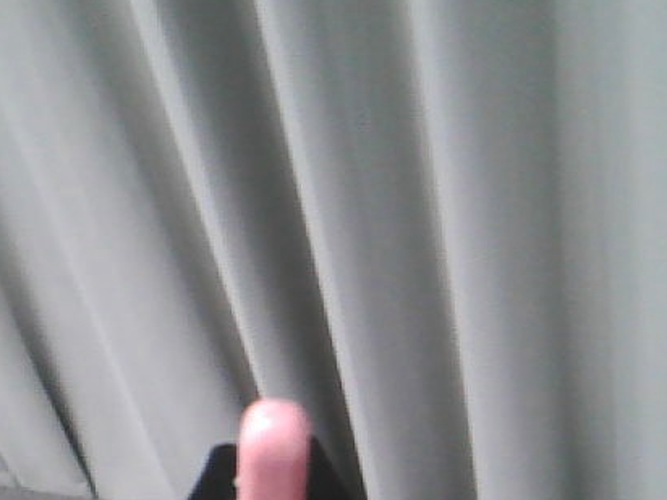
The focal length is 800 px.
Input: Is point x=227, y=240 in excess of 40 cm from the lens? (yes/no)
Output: Yes
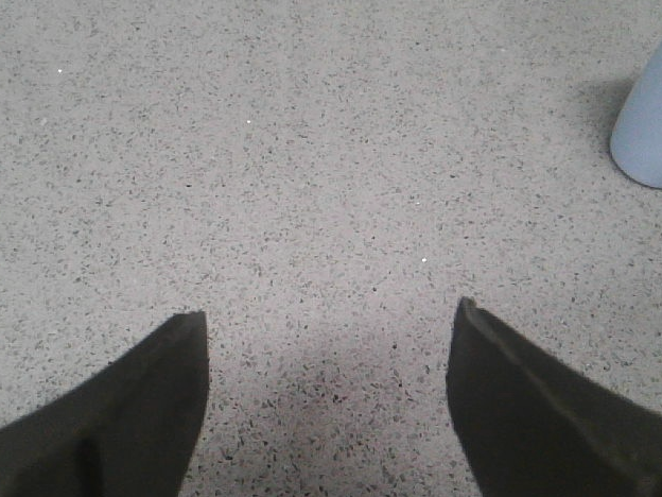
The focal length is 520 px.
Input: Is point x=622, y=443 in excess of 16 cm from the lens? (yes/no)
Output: No
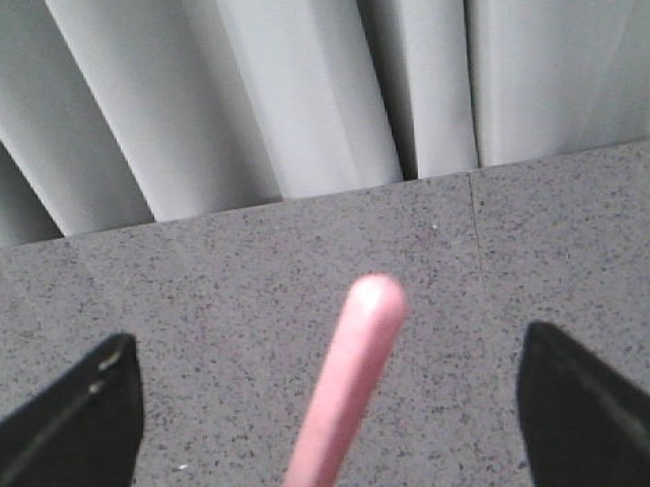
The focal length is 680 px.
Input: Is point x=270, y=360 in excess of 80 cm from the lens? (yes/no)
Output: No
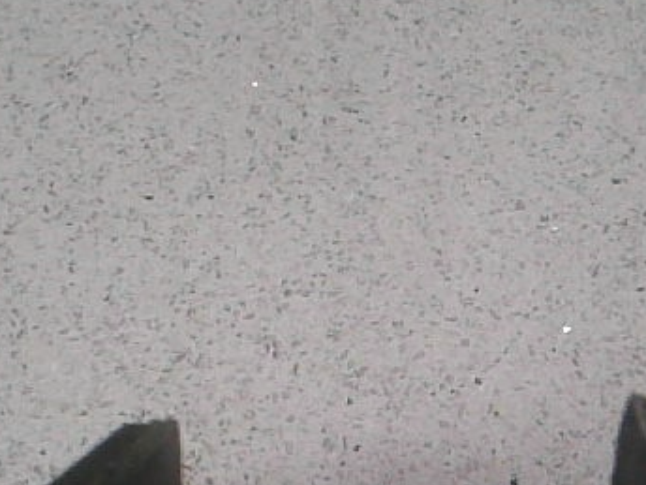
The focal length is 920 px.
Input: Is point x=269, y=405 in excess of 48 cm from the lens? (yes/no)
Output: No
